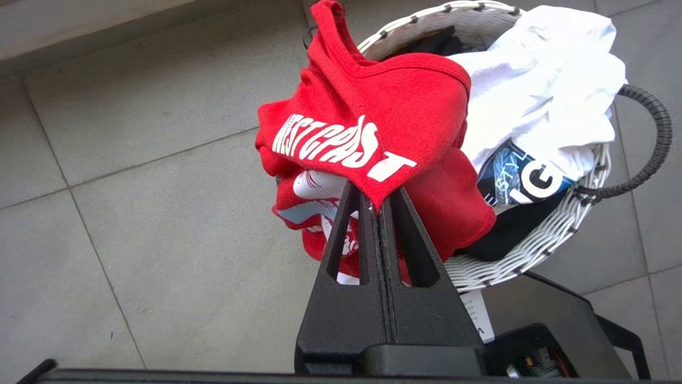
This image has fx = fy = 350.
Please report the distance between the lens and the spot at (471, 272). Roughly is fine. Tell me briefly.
The spot at (471, 272) has a depth from the camera of 47 cm.

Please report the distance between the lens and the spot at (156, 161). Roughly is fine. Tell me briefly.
The spot at (156, 161) has a depth from the camera of 74 cm.

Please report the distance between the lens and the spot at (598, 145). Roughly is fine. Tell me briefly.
The spot at (598, 145) has a depth from the camera of 42 cm.

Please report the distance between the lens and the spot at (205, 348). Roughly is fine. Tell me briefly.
The spot at (205, 348) has a depth from the camera of 80 cm.

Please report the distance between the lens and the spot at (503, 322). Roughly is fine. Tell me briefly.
The spot at (503, 322) has a depth from the camera of 55 cm.

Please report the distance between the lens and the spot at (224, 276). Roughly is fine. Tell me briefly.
The spot at (224, 276) has a depth from the camera of 78 cm.

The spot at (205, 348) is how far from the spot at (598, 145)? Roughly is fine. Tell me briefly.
The spot at (598, 145) and the spot at (205, 348) sit about 84 cm from each other.

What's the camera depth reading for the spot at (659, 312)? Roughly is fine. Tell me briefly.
The spot at (659, 312) lies at roughly 89 cm from the camera.

